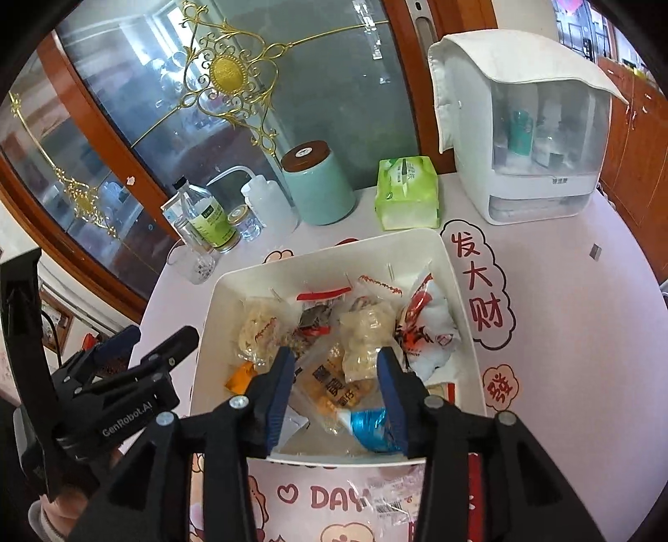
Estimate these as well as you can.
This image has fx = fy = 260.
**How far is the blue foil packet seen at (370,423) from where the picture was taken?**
About 20.9 centimetres from the camera.

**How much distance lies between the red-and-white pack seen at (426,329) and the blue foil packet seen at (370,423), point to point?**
Roughly 10.3 centimetres.

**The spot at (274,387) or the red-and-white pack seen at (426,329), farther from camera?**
The red-and-white pack seen at (426,329), by depth.

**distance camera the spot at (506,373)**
The camera is 24.2 centimetres from the spot at (506,373).

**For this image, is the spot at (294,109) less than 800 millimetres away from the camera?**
Yes

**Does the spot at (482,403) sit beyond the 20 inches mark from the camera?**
No

